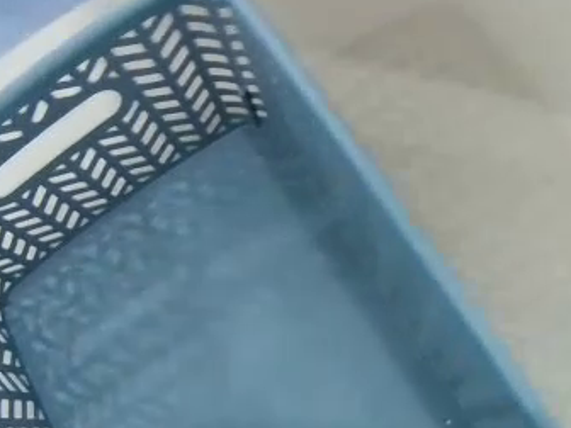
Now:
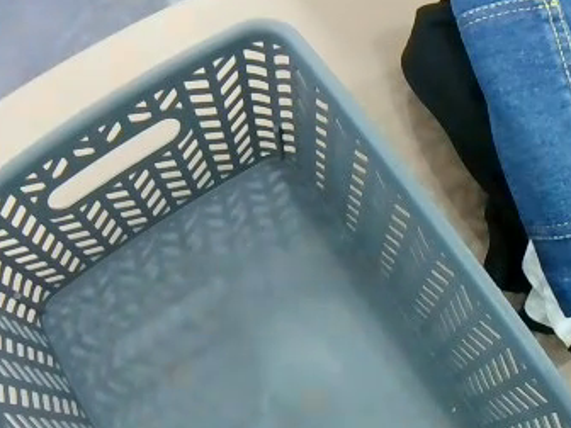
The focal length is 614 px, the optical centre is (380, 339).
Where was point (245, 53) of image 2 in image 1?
[183, 9]
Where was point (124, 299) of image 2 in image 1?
[84, 290]
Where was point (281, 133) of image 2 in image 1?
[249, 96]
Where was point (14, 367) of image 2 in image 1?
out of view
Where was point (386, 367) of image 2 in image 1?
[371, 371]
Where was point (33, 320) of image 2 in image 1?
out of view
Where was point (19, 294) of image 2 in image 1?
out of view
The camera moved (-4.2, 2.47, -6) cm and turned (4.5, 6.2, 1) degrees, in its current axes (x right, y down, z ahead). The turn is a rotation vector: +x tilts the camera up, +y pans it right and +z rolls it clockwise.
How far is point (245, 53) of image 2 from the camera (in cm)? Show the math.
Same point in image 1: (183, 9)
Lens distortion: too large to triangulate
Depth by eye ≈ 29.0 cm
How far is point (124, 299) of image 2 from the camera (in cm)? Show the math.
Same point in image 1: (84, 290)
Lens distortion: too large to triangulate
Depth by eye ≈ 37.0 cm
